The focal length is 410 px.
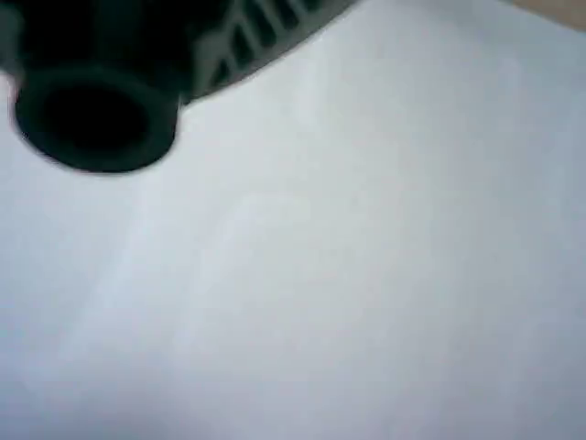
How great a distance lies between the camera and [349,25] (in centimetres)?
17.8

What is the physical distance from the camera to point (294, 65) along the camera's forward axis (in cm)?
18.5

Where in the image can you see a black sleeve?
(92, 118)
